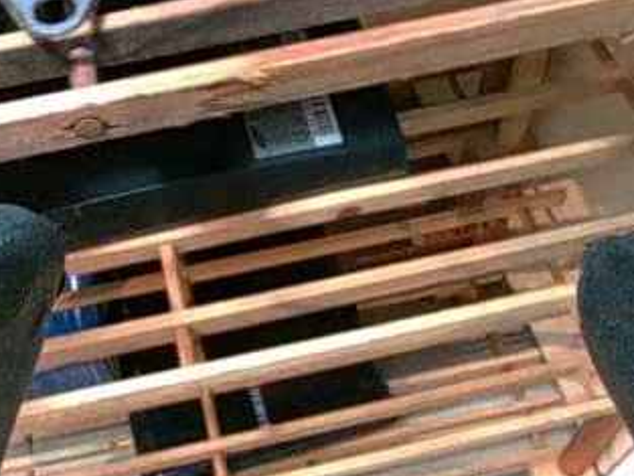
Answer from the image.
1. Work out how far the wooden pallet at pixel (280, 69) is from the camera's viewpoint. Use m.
roughly 0.221 meters
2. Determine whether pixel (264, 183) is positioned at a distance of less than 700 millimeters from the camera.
yes
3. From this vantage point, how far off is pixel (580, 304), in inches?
roughly 4.2 inches
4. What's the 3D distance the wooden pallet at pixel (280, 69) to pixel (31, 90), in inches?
roughly 3.1 inches
